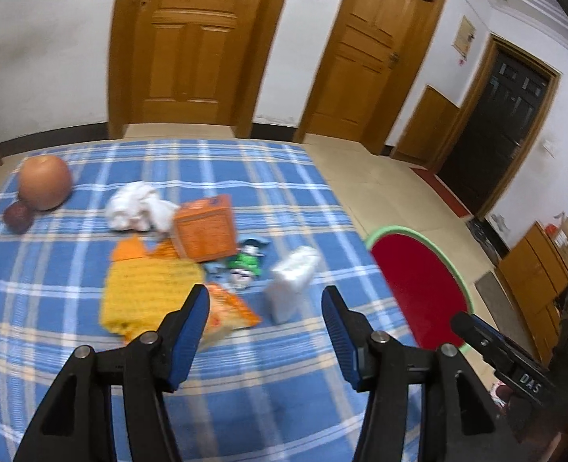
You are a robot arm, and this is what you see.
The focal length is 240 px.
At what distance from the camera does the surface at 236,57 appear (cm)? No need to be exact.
around 133 cm
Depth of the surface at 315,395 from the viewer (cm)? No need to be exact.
around 17 cm
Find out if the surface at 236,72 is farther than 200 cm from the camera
no
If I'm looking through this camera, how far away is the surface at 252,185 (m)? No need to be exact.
around 0.33 m
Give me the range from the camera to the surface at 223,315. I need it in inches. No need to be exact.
around 7 in
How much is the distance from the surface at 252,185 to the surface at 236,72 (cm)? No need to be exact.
around 153 cm
